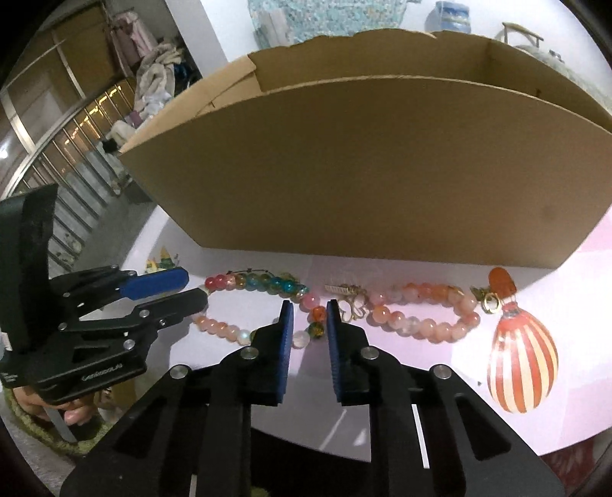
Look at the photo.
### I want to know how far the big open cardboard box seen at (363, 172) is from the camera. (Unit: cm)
9.1 centimeters

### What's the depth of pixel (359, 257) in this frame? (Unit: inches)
5.3 inches

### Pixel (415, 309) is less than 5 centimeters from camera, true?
no

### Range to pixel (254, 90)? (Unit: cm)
20.5 centimeters

